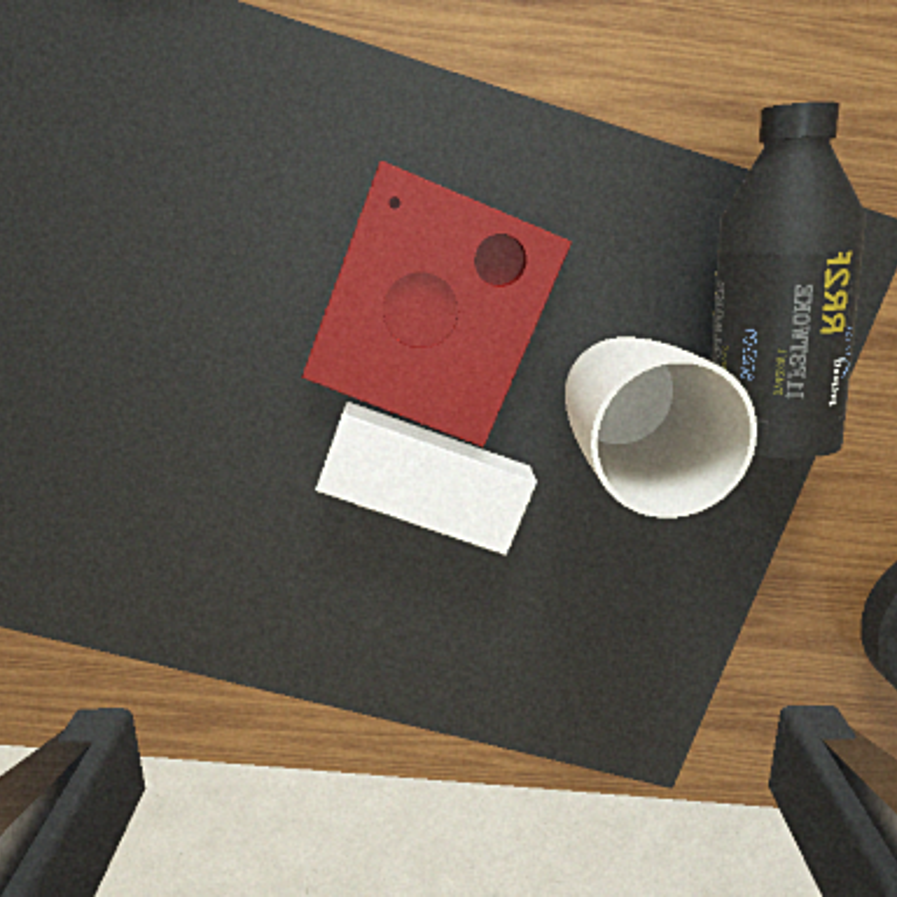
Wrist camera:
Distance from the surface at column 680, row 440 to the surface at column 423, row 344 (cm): 13cm
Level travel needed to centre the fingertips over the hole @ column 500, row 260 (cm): 5cm
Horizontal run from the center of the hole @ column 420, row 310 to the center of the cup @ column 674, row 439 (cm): 10cm
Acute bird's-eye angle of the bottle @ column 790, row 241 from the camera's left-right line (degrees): 88 degrees
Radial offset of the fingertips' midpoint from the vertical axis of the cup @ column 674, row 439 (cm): 9cm
